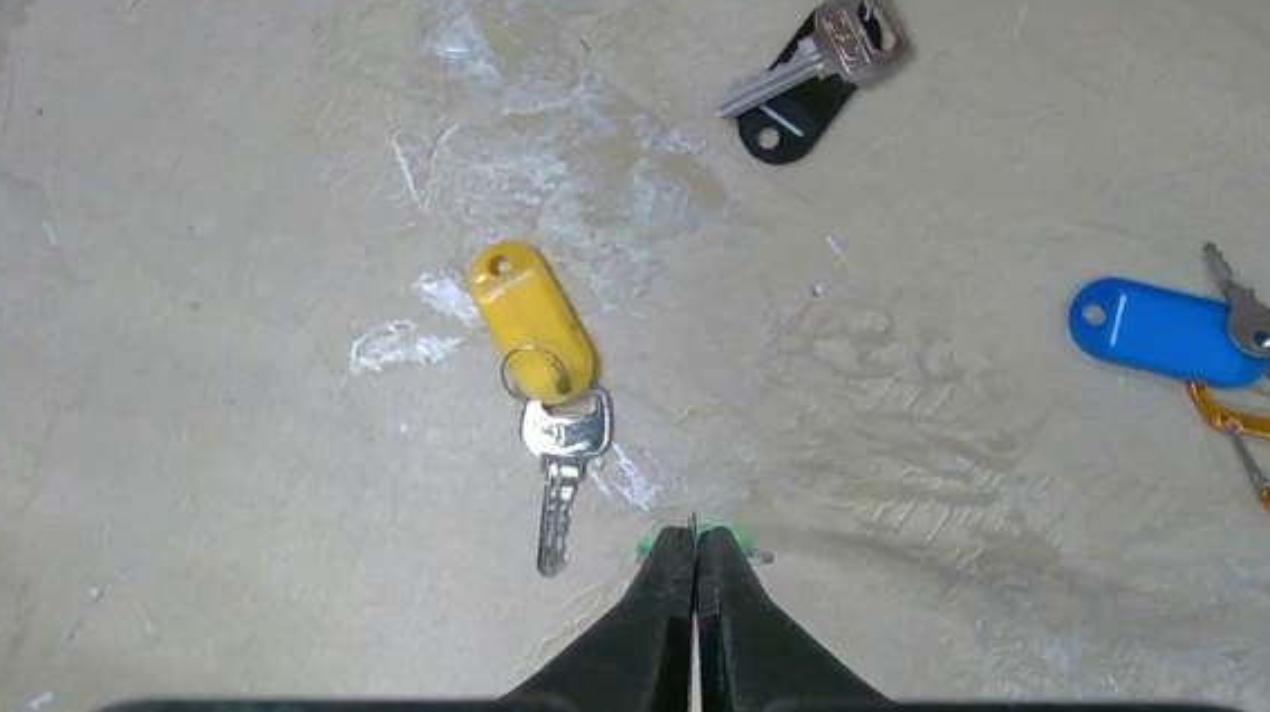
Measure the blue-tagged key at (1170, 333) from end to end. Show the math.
True size ≈ 4.1 cm
Edges: (1072, 311), (1240, 349)
Size in pixels = √((1240 − 1072)² + (349 − 311)²) = 172 px
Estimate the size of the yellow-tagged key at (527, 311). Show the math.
True size ≈ 4.8 cm
Edges: (501, 242), (562, 401)
Size in pixels = √((562 − 501)² + (401 − 242)²) = 170 px
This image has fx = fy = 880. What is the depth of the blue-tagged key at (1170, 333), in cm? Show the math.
Depth = focal length × true size ÷ size in pixels = 880 × 4.1 ÷ 172 = 21.0 cm
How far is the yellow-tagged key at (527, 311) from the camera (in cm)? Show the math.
Depth = focal length × true size ÷ size in pixels = 880 × 4.8 ÷ 170 = 24.8 cm
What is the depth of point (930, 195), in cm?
23.2
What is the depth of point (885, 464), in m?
0.23
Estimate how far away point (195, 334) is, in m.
0.26
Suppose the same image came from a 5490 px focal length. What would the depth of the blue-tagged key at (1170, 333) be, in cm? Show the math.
Depth = focal length × true size ÷ size in pixels = 5490 × 4.1 ÷ 172 = 130.9 cm
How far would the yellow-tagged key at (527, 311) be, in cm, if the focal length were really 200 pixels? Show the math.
Depth = focal length × true size ÷ size in pixels = 200 × 4.8 ÷ 170 = 5.6 cm
